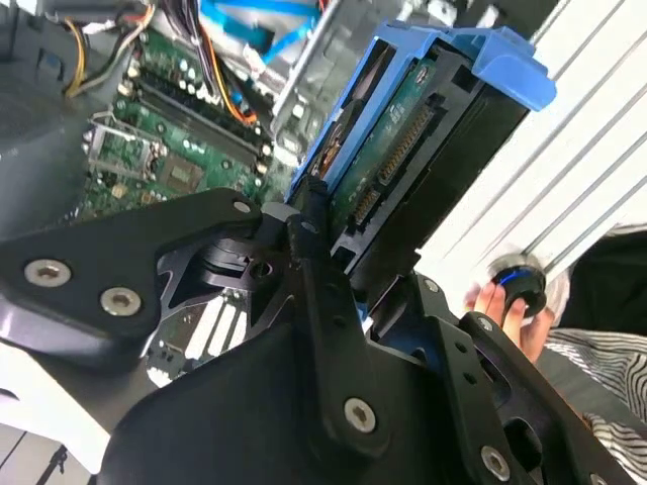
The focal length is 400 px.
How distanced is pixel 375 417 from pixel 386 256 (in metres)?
0.07

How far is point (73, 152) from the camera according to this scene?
0.39 metres

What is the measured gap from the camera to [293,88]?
262 millimetres

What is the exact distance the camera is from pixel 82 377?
63 millimetres

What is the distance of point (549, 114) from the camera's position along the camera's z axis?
1.321 ft

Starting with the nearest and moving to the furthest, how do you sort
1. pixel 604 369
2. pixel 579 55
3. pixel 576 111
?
pixel 579 55 → pixel 576 111 → pixel 604 369

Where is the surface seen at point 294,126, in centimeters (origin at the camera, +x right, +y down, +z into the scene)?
(-1.8, -7.8, 27.4)

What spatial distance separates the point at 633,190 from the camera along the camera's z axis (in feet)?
1.43

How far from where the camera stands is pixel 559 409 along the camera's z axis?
91 millimetres

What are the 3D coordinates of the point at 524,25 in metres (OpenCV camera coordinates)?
(0.108, -0.115, 0.212)

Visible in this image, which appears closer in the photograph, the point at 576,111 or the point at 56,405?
the point at 56,405

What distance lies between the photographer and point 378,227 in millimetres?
121

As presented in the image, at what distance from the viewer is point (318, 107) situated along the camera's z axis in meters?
0.26

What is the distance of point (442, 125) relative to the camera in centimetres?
10.7

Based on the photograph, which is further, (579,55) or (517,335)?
(517,335)

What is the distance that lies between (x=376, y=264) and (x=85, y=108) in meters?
0.39

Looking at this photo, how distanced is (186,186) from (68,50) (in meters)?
0.17

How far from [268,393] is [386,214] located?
68 mm

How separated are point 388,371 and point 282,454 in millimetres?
32

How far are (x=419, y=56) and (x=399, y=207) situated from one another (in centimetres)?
4.7

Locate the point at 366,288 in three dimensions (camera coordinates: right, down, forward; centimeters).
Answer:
(1.5, 1.5, 13.0)

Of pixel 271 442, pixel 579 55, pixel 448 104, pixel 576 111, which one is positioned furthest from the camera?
pixel 576 111

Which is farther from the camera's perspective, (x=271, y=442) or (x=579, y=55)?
(x=579, y=55)
